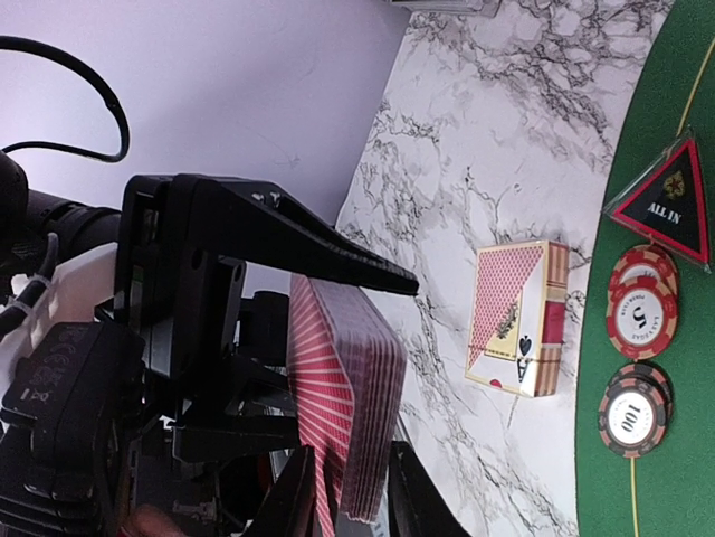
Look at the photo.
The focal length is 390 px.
- Guess how far the spot at (412, 56) is from the lens.
- around 42 cm
- depth of the spot at (399, 152)
- around 43 cm
- What depth would a depth sensor at the camera report for the spot at (590, 43)?
- around 19 cm
- Where along the depth axis is the spot at (388, 342), counting from the camera?
- around 9 cm
- What is the Euclidean distance between the spot at (190, 75) and the spot at (590, 43)?
- around 47 cm
